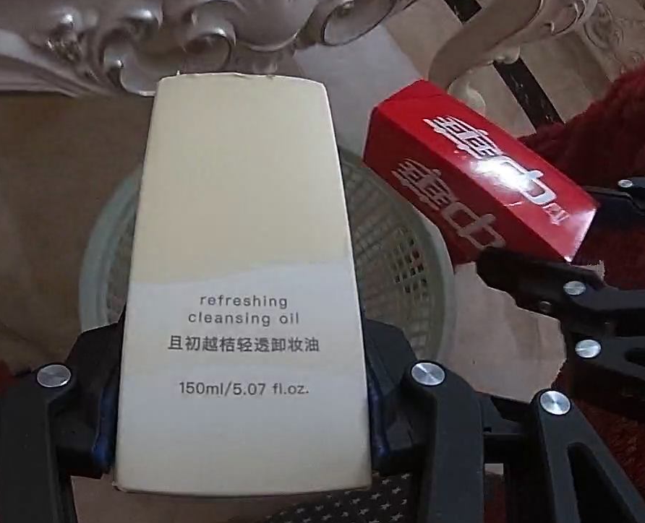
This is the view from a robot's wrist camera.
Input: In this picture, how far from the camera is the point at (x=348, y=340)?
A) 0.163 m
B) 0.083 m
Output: B
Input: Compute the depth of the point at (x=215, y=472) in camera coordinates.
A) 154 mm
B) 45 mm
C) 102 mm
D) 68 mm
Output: D
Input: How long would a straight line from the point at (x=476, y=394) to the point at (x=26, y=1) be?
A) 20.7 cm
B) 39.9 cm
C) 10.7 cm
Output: A
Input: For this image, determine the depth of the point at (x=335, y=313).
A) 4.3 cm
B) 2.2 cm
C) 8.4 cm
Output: C
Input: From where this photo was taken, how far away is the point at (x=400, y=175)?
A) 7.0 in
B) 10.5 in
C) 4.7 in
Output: A
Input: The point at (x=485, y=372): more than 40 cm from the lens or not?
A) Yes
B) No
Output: A
